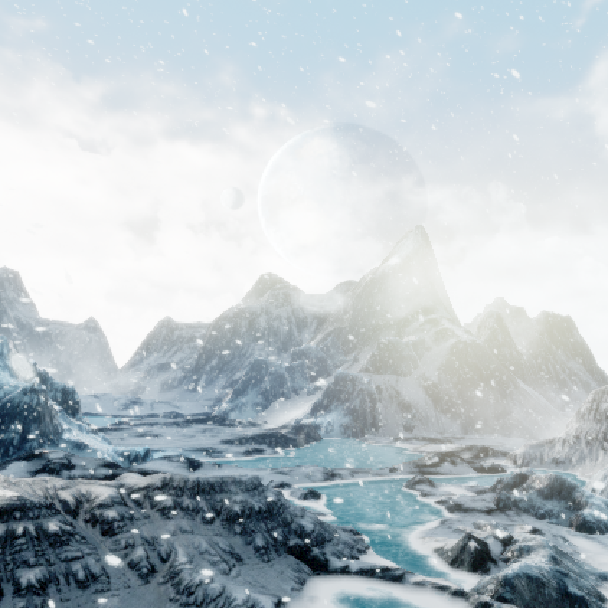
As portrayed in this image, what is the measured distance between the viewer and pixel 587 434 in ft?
81.9

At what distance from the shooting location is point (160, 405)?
74.1 meters

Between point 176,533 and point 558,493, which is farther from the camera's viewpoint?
point 558,493

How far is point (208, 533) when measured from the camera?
9186 mm

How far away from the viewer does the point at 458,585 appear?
8.84 metres

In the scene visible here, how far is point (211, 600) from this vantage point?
24.4 ft

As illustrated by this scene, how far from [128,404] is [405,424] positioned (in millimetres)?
44131

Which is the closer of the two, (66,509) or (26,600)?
(26,600)

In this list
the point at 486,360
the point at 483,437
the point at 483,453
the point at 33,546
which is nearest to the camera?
the point at 33,546

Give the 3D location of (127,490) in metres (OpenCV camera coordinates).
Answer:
(-3.34, 3.62, 10.01)

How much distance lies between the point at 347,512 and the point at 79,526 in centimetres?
880

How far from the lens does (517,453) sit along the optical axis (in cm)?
2592

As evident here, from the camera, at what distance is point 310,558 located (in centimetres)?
931

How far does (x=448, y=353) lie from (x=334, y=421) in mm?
17402

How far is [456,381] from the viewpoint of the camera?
48.6 metres

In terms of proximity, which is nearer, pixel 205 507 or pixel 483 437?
pixel 205 507

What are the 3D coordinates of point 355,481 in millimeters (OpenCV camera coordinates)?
(2255, 7208, 19469)

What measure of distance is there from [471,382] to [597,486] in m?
31.2

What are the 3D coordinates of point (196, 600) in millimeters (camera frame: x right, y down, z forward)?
(-1469, 4281, 7465)

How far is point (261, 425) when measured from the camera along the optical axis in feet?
154

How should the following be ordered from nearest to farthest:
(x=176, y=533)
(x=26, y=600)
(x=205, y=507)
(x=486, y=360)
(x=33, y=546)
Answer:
(x=26, y=600) < (x=33, y=546) < (x=176, y=533) < (x=205, y=507) < (x=486, y=360)

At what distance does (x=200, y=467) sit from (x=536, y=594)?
45.6ft

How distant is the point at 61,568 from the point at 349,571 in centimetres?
472
